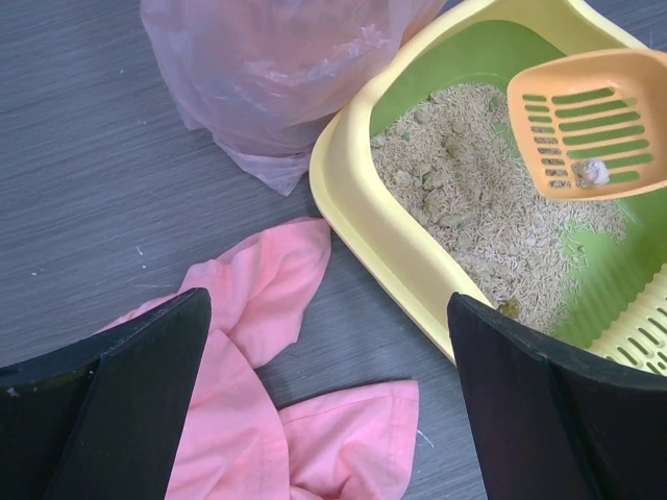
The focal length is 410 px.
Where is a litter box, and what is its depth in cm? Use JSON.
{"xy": [483, 41], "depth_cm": 39.2}
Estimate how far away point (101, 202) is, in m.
0.428
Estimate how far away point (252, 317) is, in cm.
37.9
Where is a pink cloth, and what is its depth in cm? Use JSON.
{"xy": [341, 445], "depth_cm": 36.2}
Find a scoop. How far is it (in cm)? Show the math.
Position in the image: (587, 111)
Endpoints: (587, 52), (587, 199)
Size in the image = 199 − 52 = 147 px
True size ≈ 10.3 cm
Depth = focal length × true size ÷ size in the image = 410 × 10.3 ÷ 147 = 28.7 cm
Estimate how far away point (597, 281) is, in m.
0.403
